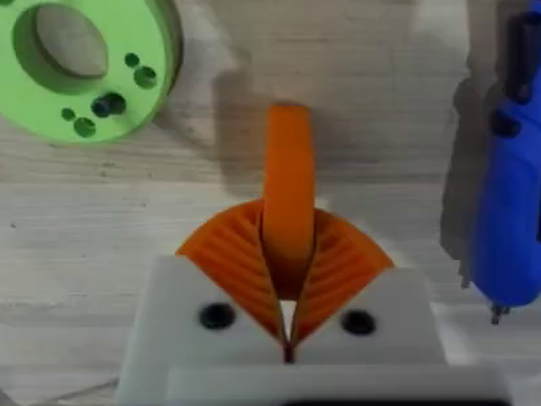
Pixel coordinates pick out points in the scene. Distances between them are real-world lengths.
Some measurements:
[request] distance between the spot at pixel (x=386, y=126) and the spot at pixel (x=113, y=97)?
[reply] Around 127 mm, point to point.
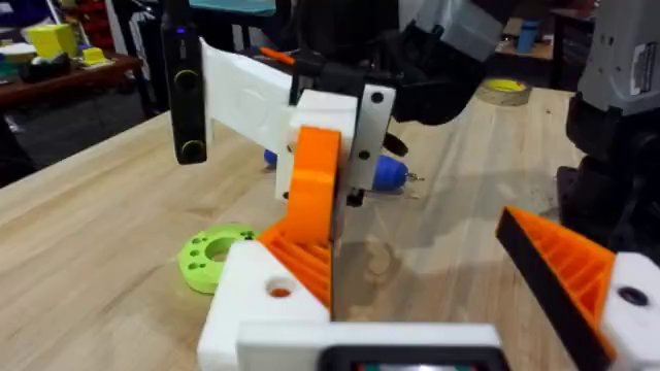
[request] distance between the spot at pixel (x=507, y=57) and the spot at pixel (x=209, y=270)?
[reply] Around 2177 mm, point to point.
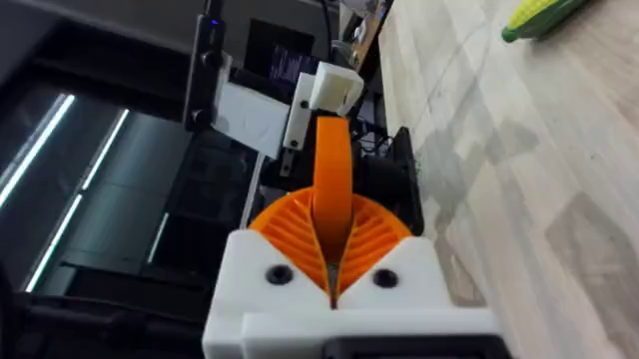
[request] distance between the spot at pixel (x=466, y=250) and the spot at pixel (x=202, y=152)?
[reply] Around 3280 mm, point to point.
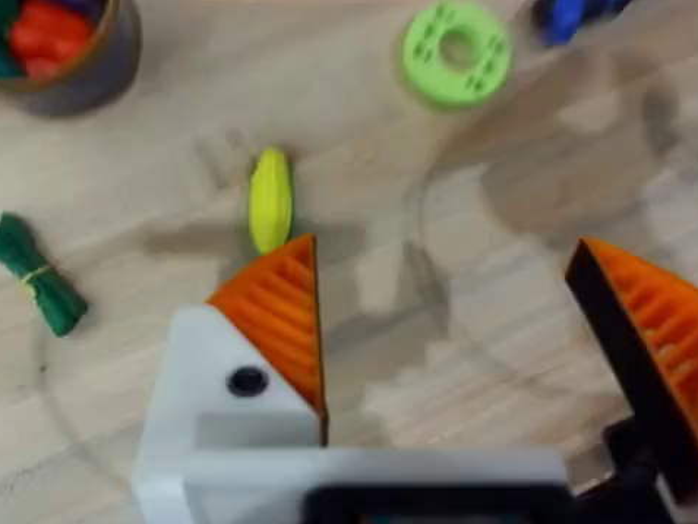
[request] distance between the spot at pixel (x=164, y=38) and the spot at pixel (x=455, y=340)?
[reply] Around 364 mm, point to point.
